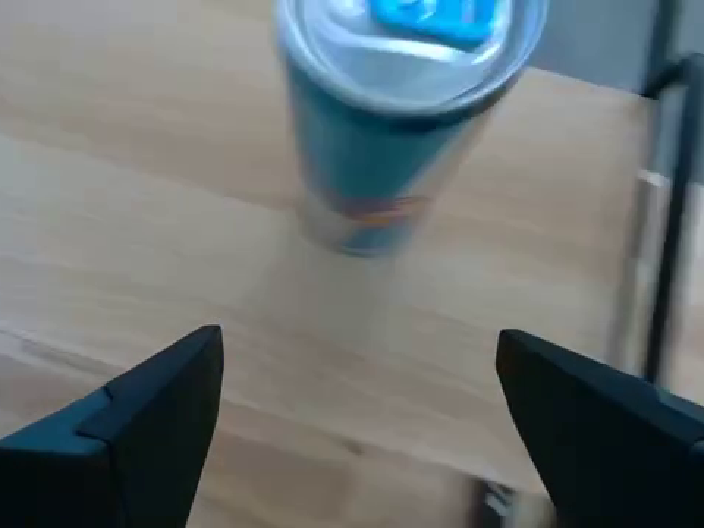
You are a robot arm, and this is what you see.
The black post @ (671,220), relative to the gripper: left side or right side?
Right.
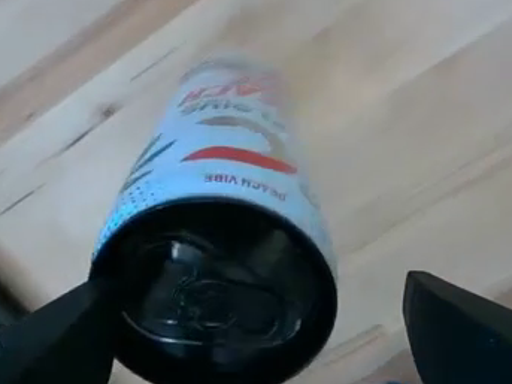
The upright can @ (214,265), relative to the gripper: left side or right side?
Left.
